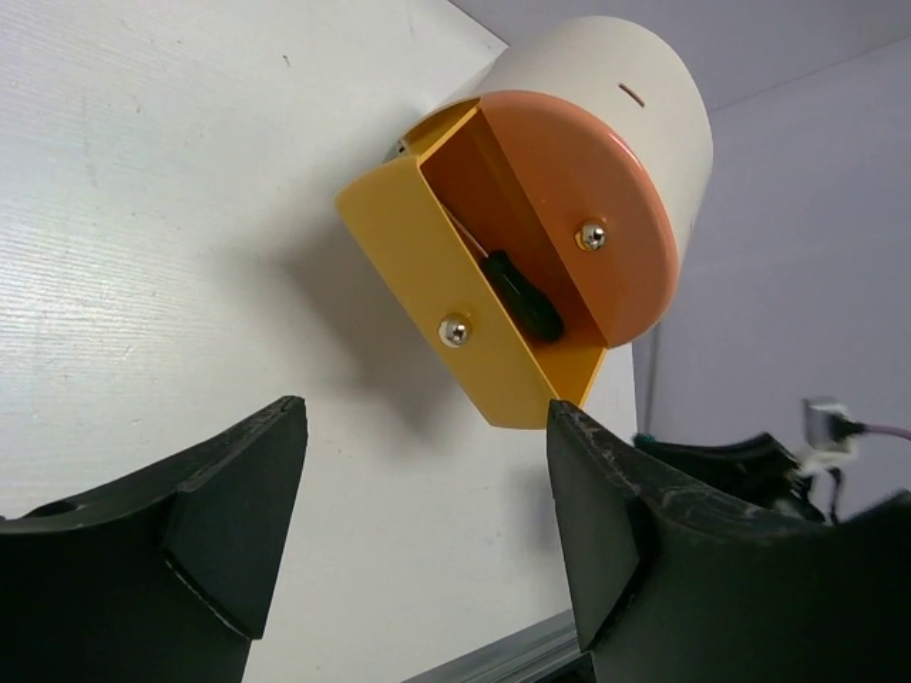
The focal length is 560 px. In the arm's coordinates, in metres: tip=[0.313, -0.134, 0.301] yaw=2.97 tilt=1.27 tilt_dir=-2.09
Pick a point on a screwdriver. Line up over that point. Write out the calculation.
Screwdriver: pixel (530, 306)
Where the gripper would land: (99, 445)
Gap right in the image ≈ 0.262 m
Gap up in the image ≈ 0.120 m
Image right, in the arm's axes = (cos(yaw), sin(yaw)) = (cos(2.97), sin(2.97)) = (-0.985, 0.171)
Image up, in the arm's axes = (-sin(yaw), cos(yaw)) = (-0.171, -0.985)
Move = gap right * image right + gap up * image up = 0.262 * (-0.985, 0.171) + 0.120 * (-0.171, -0.985) = (-0.279, -0.073) m
Goal = tip + move = (0.313, -0.134) + (-0.279, -0.073) = (0.034, -0.207) m
Distance to move = sqrt((-0.279)^2 + (-0.073)^2) = 0.288 m
Lined up before moving (within 0.02 m)? 0.288 >= 0.02, so no
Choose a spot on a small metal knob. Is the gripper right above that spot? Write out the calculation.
Small metal knob: pixel (453, 327)
Where the gripper would land: (99, 445)
Gap right in the image ≈ 0.159 m
Gap up in the image ≈ 0.079 m
Image right, in the arm's axes = (cos(yaw), sin(yaw)) = (cos(2.97), sin(2.97)) = (-0.985, 0.171)
Image up, in the arm's axes = (-sin(yaw), cos(yaw)) = (-0.171, -0.985)
Move = gap right * image right + gap up * image up = 0.159 * (-0.985, 0.171) + 0.079 * (-0.171, -0.985) = (-0.170, -0.051) m
Goal = tip + move = (0.313, -0.134) + (-0.170, -0.051) = (0.143, -0.185) m
Distance to move = sqrt((-0.170)^2 + (-0.051)^2) = 0.177 m
Lined up (within 0.02 m)? 0.177 >= 0.02, so no
